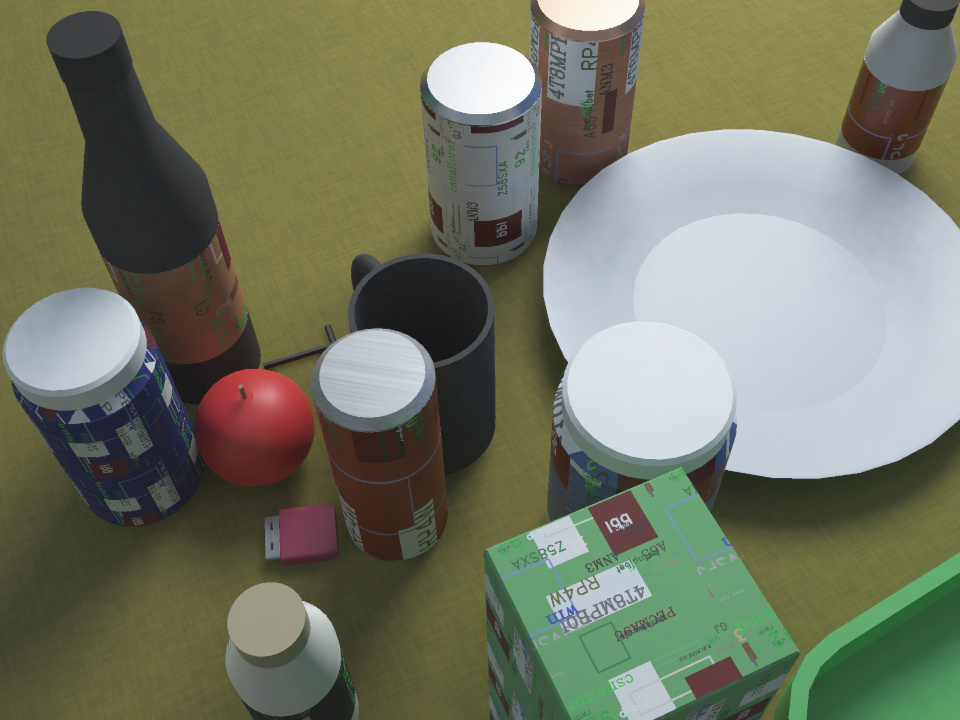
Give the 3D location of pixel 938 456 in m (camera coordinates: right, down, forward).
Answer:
(0.247, 0.052, 0.589)

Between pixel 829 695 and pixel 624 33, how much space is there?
365mm

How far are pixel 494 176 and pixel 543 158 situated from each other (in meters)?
0.102

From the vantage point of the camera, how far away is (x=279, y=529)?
561 millimetres

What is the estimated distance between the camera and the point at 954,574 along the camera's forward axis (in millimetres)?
509

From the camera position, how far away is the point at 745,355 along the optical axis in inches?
24.59

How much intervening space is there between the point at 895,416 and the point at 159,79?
54.0 centimetres

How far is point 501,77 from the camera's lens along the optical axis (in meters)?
0.589

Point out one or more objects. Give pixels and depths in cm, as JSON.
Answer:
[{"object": "hex key", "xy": [304, 353], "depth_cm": 63.2}, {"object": "bottle", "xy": [901, 83], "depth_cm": 64.9}]

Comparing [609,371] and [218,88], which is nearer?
[609,371]

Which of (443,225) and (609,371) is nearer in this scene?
(609,371)

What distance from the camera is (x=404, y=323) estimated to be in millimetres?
583

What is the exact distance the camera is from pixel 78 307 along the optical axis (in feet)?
1.633

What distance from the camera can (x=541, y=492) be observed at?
22.86 inches

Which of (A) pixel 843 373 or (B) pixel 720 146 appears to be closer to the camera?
(A) pixel 843 373

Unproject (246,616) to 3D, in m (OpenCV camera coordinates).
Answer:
(-0.090, 0.099, 0.422)

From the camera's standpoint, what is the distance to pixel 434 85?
0.586m

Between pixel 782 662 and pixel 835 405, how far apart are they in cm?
31.8
